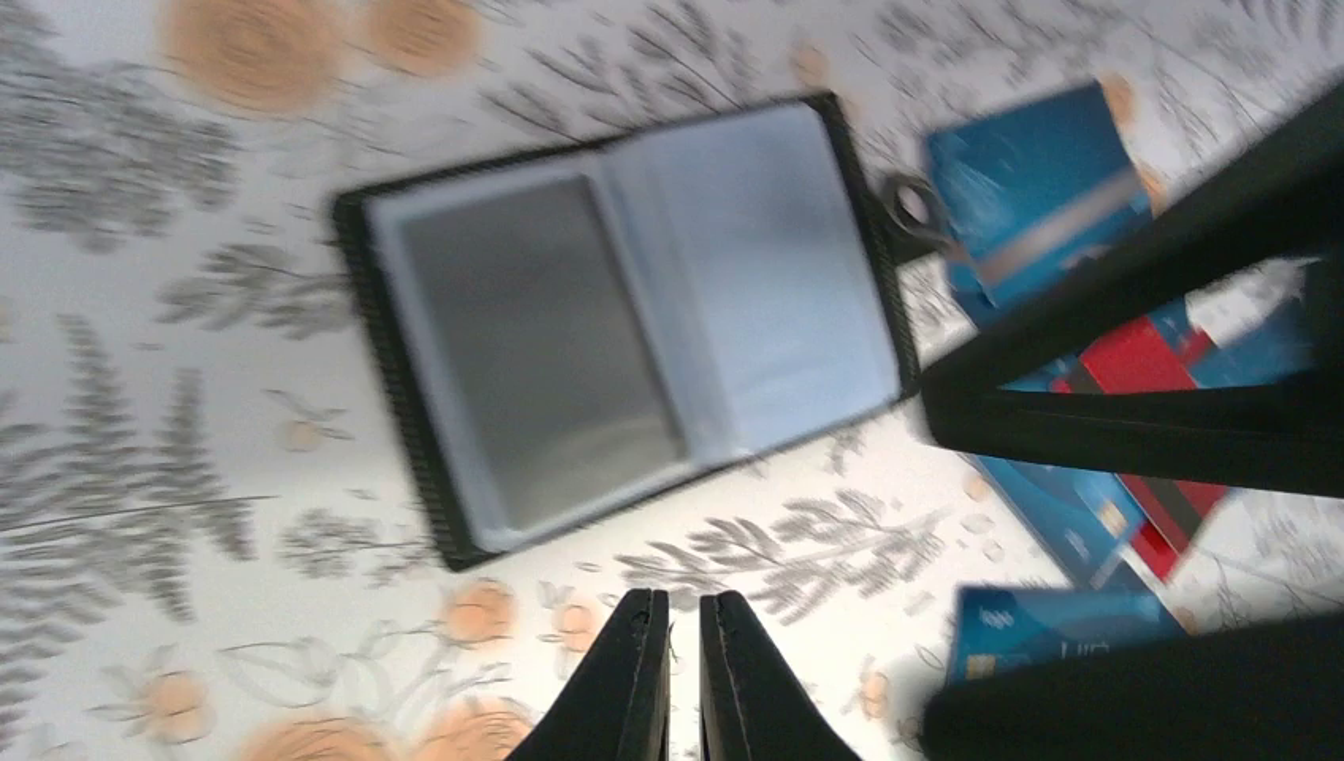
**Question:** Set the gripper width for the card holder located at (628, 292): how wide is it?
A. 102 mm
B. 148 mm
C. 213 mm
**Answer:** A. 102 mm

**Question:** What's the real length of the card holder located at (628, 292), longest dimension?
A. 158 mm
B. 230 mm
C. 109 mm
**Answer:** A. 158 mm

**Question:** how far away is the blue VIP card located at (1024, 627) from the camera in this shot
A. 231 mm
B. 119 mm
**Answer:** A. 231 mm

